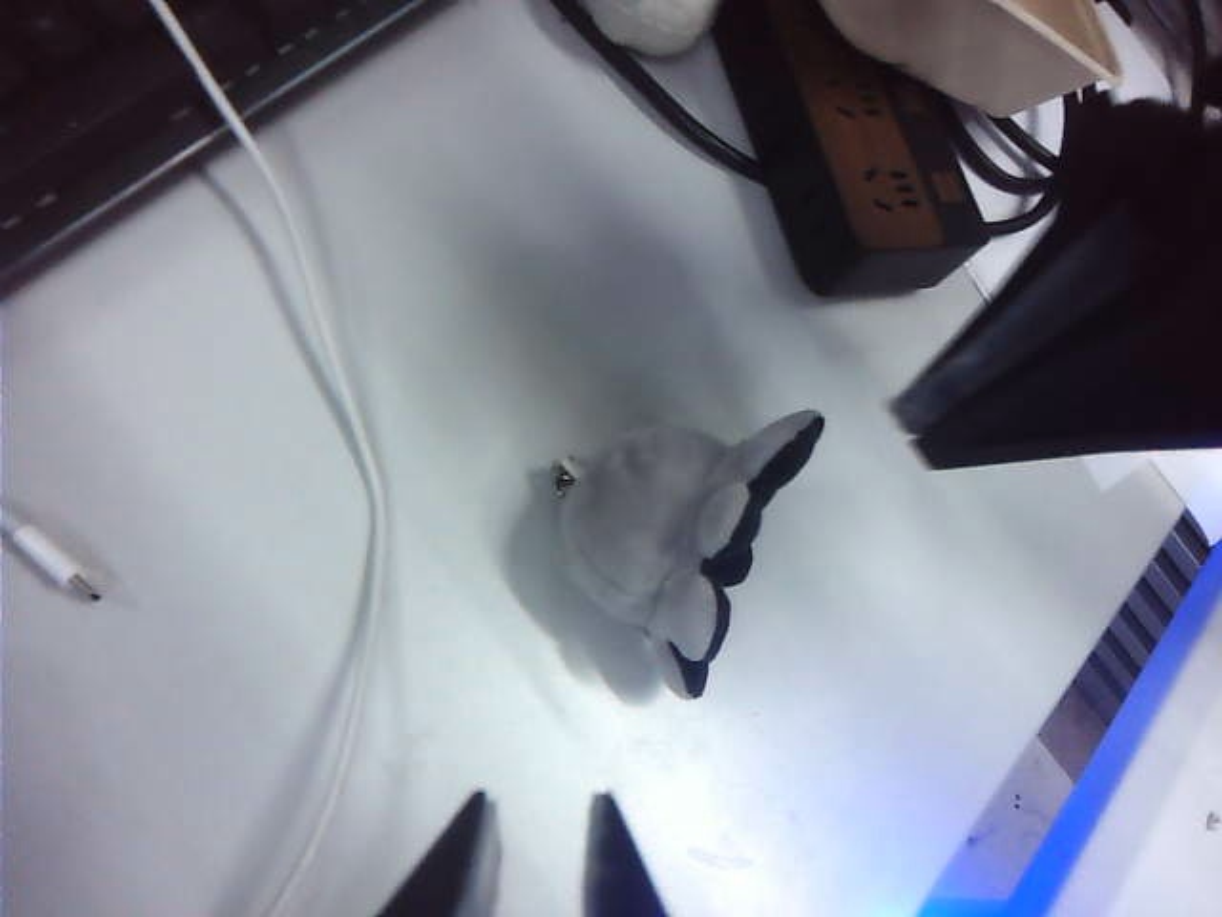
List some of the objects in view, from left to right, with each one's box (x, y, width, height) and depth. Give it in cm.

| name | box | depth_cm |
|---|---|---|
| black keyboard | [0, 0, 428, 288] | 23.2 |
| white cable | [149, 0, 239, 915] | 26.9 |
| black power cable | [550, 0, 214, 183] | 34.5 |
| white plush toy | [554, 411, 269, 286] | 23.9 |
| black power strip | [714, 0, 275, 296] | 33.0 |
| beige plastic container | [821, 0, 300, 117] | 33.4 |
| black power cable | [945, 101, 105, 94] | 40.7 |
| black power cable | [991, 118, 69, 54] | 42.2 |

